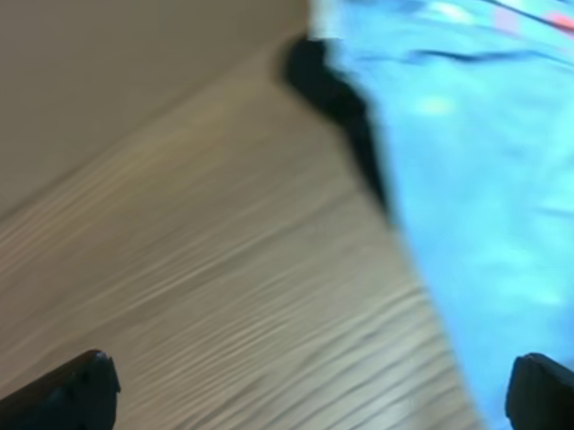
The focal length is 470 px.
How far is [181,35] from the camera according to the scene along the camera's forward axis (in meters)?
0.38

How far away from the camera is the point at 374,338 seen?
0.29 meters

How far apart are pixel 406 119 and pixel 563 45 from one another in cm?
10.5

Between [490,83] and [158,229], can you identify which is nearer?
[490,83]

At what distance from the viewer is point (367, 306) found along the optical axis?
0.987ft

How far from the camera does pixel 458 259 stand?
262mm

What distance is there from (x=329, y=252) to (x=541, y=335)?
0.14 meters

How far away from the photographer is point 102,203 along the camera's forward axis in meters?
0.42

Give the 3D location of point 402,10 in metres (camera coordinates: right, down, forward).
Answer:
(0.080, -0.142, 0.318)

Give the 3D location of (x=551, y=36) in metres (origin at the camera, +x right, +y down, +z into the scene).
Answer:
(0.166, -0.112, 0.282)

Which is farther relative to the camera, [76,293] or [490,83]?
[76,293]

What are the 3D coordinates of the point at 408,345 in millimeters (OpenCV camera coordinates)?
(74, 79, 284)

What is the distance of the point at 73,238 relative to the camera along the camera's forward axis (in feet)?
1.37

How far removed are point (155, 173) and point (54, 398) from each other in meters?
0.35

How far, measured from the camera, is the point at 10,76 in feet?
1.13

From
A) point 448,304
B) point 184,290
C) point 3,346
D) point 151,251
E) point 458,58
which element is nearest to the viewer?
point 448,304

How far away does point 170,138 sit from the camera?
1.360 ft

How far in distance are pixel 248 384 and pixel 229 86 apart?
0.800 feet

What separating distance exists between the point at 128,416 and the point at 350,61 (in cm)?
29.6

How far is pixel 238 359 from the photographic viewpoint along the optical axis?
0.32m

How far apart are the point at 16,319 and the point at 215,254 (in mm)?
193

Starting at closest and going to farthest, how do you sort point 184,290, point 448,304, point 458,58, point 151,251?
point 448,304
point 458,58
point 184,290
point 151,251

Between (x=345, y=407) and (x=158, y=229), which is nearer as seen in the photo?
(x=345, y=407)
